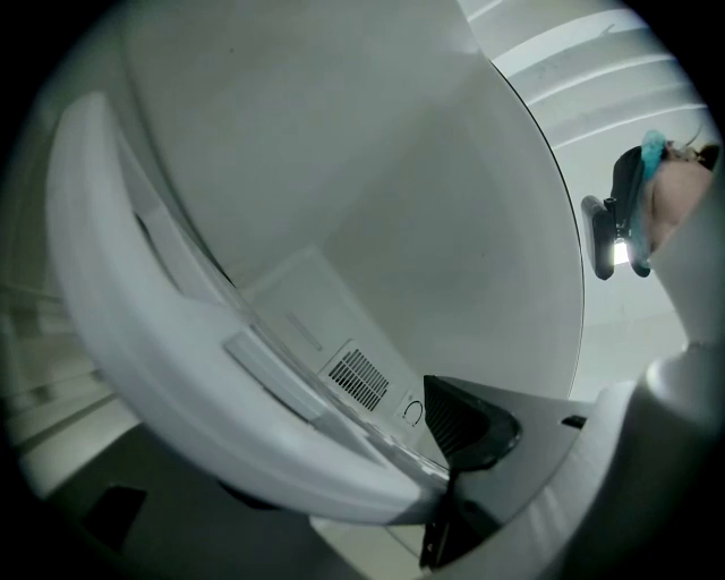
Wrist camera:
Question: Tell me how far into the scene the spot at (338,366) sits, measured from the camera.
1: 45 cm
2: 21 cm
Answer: 2

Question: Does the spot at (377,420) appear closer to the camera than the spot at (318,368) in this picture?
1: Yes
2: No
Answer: 2

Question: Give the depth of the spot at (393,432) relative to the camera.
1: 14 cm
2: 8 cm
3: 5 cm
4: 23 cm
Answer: 4

